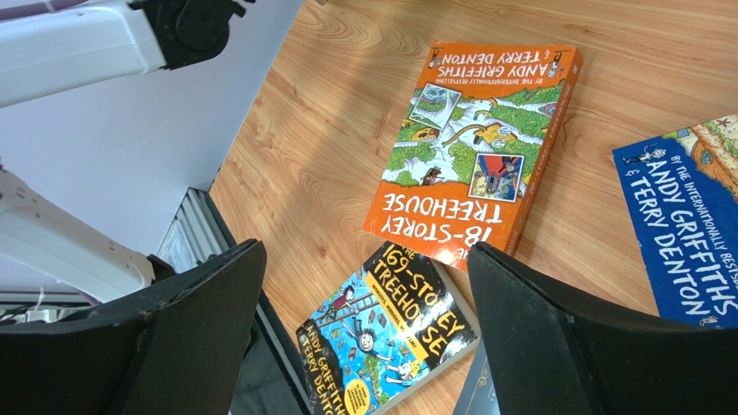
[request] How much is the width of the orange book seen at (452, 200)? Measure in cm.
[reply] 13.4
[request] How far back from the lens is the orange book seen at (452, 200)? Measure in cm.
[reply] 31.6
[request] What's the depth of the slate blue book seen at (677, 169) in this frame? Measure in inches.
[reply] 9.0
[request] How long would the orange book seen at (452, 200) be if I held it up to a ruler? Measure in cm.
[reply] 19.5
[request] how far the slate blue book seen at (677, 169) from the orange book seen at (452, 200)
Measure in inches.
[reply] 5.9
